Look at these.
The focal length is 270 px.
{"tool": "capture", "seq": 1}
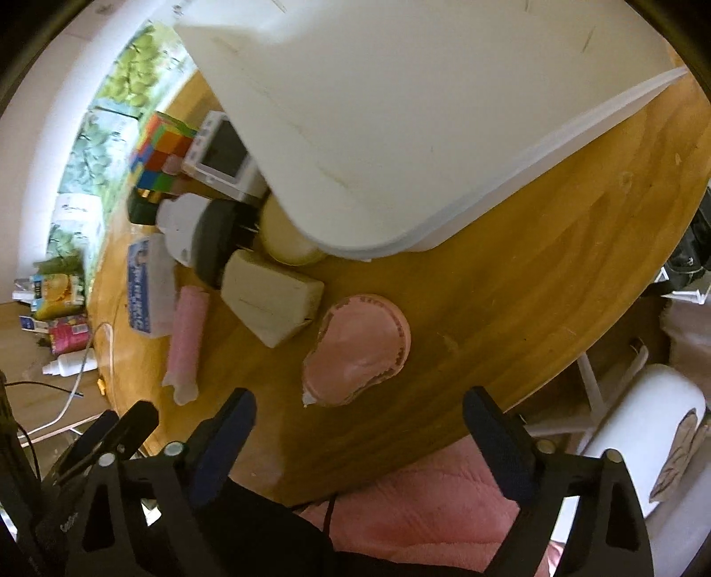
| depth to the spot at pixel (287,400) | 17.9 cm |
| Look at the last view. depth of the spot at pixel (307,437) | 17.8 cm |
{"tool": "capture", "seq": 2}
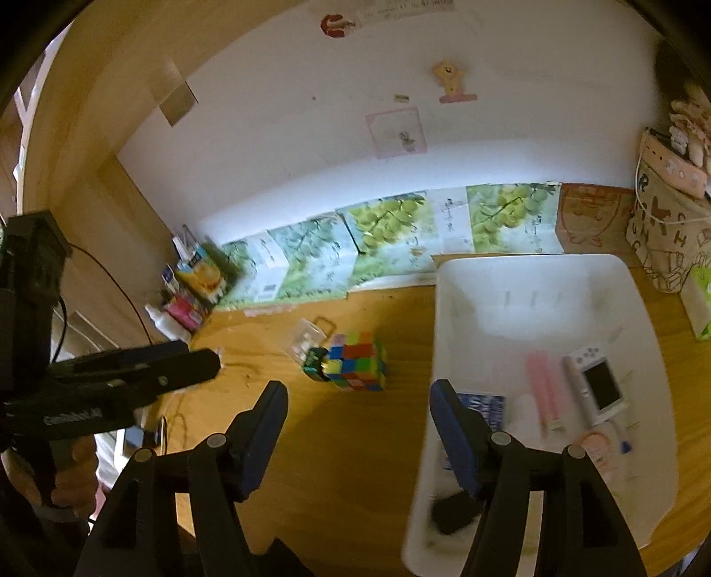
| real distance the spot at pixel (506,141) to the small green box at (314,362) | 39.6 cm |
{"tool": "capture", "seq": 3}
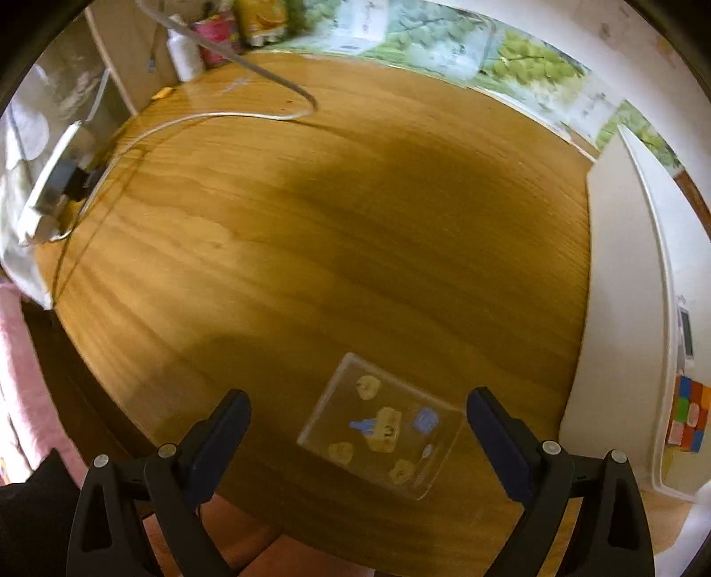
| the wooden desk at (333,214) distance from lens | 16.2 cm |
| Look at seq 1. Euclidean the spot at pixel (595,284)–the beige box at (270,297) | 18.1 cm |
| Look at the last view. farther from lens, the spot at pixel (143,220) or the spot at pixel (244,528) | The spot at pixel (143,220) |
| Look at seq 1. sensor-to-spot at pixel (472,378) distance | 13.8 cm |
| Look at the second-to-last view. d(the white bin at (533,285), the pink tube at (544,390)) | 12.6 cm |
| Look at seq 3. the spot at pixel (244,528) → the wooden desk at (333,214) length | 19.5 cm |
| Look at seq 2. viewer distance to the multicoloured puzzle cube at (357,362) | 29.8 cm |
